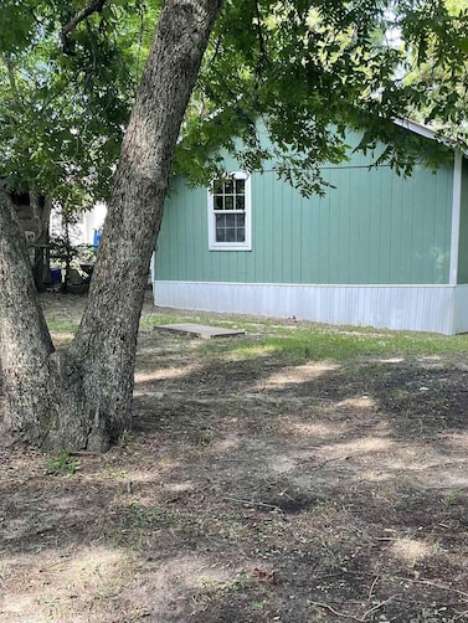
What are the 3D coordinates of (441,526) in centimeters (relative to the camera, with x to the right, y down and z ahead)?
(110, 114, 344)

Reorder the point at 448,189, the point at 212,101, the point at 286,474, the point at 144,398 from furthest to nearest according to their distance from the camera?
the point at 448,189
the point at 212,101
the point at 144,398
the point at 286,474

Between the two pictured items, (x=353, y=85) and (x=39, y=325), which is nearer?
(x=39, y=325)

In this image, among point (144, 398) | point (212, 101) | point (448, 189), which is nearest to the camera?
point (144, 398)

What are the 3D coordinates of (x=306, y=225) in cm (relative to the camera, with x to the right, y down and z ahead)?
(151, -176, 1435)

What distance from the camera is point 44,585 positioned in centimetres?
292

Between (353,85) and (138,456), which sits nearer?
(138,456)

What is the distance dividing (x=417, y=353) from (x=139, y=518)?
6804 millimetres

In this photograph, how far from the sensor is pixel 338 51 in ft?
24.8

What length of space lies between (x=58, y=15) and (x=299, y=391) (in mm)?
4879

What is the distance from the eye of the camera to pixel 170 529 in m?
3.50

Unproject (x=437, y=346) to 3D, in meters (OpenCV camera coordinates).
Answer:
(3.19, 0.55, 10.44)

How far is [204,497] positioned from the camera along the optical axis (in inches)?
157

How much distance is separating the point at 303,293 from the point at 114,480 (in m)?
10.6

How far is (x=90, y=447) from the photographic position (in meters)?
4.72

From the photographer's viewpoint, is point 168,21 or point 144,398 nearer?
point 168,21

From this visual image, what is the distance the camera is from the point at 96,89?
8013 mm

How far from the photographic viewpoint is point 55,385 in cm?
472

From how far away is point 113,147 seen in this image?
8.42 metres

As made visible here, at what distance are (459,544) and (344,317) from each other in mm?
10927

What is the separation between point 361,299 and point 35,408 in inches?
391

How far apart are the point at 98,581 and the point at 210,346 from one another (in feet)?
23.8

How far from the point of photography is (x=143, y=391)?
22.4ft
